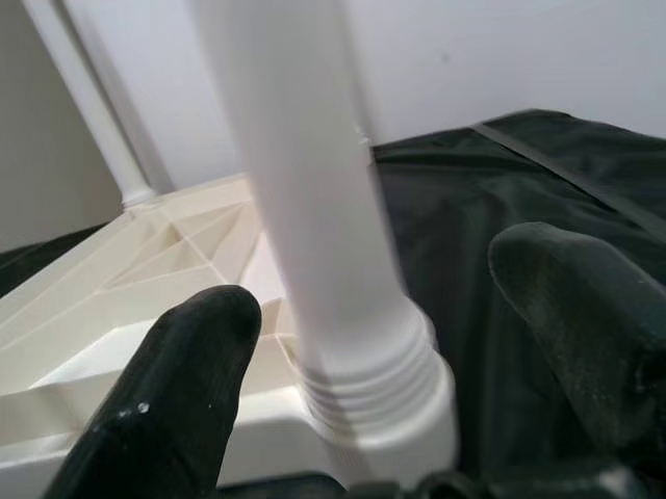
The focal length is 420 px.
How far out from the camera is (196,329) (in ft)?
0.247

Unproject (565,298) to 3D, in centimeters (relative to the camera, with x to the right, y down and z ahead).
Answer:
(4.2, 1.0, 7.5)

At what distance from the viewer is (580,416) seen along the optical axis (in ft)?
0.241

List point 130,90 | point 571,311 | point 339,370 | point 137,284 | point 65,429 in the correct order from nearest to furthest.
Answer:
point 571,311 → point 339,370 → point 65,429 → point 137,284 → point 130,90

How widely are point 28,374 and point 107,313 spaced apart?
0.062 meters

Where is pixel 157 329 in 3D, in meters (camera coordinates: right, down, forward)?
(-0.032, 0.015, 0.075)

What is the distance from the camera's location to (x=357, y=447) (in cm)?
14.1

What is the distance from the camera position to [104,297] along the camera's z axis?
32.2 centimetres

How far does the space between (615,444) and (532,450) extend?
0.119m

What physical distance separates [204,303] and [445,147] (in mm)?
535

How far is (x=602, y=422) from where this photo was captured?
68 millimetres

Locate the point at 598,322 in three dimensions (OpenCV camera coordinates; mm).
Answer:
(42, 12, 66)

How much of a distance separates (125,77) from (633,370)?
694mm

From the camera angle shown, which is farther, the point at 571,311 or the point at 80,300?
the point at 80,300

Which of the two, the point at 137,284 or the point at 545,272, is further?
the point at 137,284

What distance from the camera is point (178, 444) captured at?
65mm

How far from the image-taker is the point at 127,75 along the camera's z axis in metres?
0.604

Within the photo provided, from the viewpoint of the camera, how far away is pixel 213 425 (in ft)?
0.244

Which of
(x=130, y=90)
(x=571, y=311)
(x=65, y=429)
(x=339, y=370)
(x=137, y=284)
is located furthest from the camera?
(x=130, y=90)

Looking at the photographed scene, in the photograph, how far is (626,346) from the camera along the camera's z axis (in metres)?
0.060
